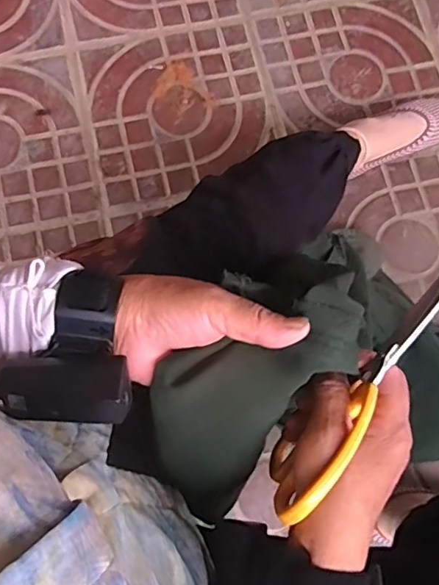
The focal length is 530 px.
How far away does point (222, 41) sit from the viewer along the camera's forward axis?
3.138ft

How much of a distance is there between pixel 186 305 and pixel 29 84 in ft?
2.555

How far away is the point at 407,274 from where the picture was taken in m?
0.886

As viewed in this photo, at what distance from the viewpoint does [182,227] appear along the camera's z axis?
50.2 cm

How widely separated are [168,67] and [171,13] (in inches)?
4.58

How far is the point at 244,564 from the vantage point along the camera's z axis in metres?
0.342

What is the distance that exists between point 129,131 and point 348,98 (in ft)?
1.269

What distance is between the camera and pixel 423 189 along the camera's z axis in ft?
3.016

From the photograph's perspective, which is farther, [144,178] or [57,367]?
[144,178]

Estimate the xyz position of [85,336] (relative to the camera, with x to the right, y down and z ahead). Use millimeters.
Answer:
(-80, 26, 316)

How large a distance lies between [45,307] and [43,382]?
44 millimetres

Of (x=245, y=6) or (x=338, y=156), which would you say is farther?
(x=245, y=6)

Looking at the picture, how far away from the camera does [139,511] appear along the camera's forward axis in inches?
13.11

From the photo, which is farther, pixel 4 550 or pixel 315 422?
pixel 315 422

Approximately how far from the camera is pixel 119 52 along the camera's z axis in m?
0.944

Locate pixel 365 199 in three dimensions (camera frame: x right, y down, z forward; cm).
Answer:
(24.4, -15.7, 90.7)

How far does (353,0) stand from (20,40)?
23.97 inches

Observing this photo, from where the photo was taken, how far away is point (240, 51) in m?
0.953

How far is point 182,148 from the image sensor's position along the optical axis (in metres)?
0.911

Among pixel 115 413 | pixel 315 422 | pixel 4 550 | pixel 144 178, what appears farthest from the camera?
pixel 144 178

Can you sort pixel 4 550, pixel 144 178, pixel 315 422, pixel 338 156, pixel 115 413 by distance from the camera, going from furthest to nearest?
pixel 144 178 > pixel 338 156 > pixel 315 422 > pixel 115 413 > pixel 4 550

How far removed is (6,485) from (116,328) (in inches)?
5.34

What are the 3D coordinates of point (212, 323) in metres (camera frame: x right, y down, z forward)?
(-0.005, 0.018, 0.309)
